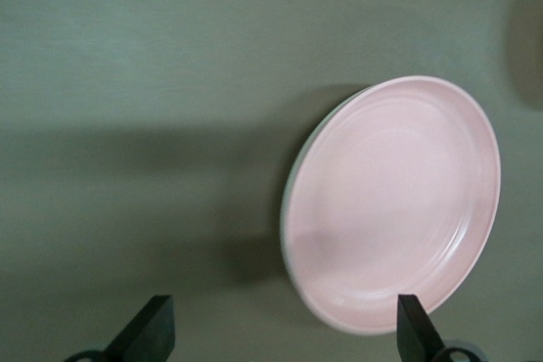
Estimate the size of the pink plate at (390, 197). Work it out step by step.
Physical span ~ 20.1 cm
Edge pixels: (329, 324), (450, 83)
Span in pixels = sqrt((450 - 329)**2 + (324 - 83)**2) = 270 px
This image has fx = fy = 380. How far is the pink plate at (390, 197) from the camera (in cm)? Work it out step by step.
Distance from the camera = focal length * physical span / span in pixels = 380 * 20.1 / 270 = 28.3 cm
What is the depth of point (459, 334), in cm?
37.2
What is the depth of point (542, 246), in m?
0.40
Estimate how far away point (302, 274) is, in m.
0.27
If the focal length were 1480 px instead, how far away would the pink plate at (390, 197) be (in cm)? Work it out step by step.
Distance from the camera = focal length * physical span / span in pixels = 1480 * 20.1 / 270 = 110.2 cm
